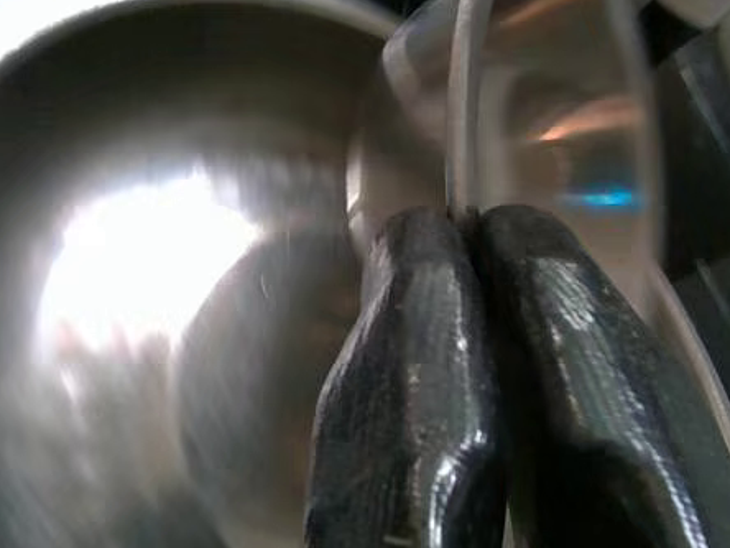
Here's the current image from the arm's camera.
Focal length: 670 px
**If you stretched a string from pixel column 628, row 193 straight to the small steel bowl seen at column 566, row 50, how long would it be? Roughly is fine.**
4 centimeters.

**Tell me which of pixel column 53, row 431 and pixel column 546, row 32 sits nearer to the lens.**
Pixel column 53, row 431.

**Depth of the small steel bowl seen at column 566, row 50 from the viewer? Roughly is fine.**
17 centimeters.

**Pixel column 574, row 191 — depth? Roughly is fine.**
18 centimeters.

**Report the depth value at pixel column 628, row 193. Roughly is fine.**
18 centimeters.

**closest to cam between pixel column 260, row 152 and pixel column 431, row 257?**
Pixel column 431, row 257.

